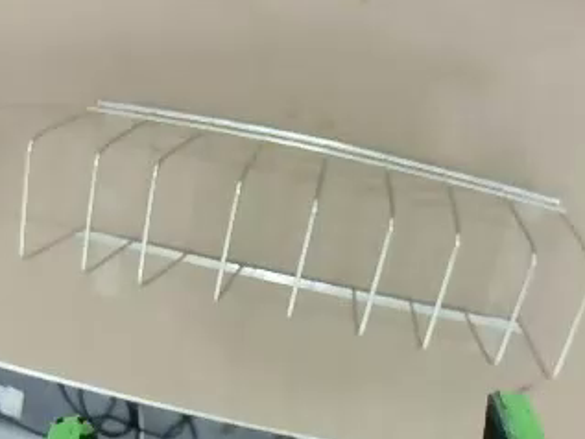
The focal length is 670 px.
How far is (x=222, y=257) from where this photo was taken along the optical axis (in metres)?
0.429

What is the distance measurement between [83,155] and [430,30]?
23.6cm

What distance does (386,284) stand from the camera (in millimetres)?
425

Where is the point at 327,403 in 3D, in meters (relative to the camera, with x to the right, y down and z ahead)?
(0.024, 0.127, 0.452)

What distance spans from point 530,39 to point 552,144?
66 millimetres

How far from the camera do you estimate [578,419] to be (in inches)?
16.64

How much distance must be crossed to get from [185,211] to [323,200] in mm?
90

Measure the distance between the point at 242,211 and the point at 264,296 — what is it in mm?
58

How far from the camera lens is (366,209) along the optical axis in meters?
0.416

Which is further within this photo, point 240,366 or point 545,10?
point 240,366

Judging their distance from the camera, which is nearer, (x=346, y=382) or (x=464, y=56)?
(x=464, y=56)

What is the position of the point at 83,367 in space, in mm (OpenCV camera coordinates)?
(-154, 107, 469)

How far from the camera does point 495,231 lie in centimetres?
40.6

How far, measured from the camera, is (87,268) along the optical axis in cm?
44.8

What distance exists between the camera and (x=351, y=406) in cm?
45.0

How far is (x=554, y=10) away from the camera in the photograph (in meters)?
0.372

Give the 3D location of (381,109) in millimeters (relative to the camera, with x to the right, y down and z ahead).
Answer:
(53, -67, 401)

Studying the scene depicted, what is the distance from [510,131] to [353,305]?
14.9 cm

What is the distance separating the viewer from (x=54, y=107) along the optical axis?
16.75 inches

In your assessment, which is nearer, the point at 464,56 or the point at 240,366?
the point at 464,56

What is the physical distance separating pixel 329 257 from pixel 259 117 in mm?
99
